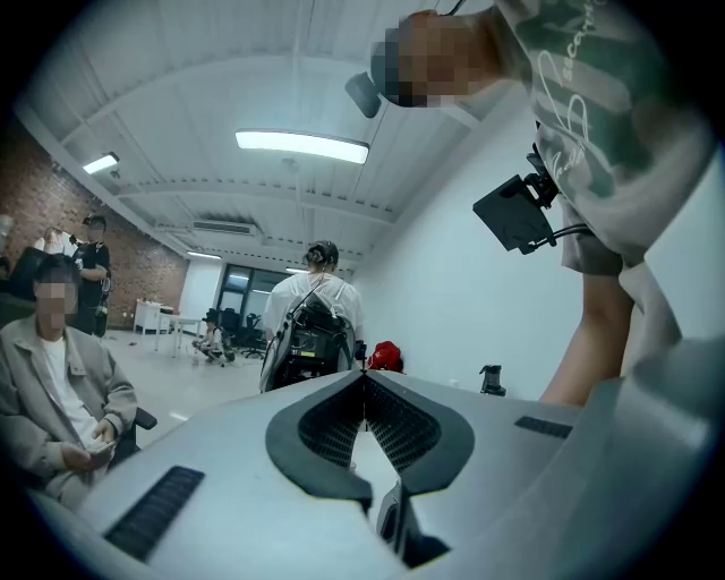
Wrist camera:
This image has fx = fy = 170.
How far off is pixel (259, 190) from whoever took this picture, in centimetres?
185.8cm.

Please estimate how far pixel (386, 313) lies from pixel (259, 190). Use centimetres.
225.4cm.

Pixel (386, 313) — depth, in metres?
1.966m.

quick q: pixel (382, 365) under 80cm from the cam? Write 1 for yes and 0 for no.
0

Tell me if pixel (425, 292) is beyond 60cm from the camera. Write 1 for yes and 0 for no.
1

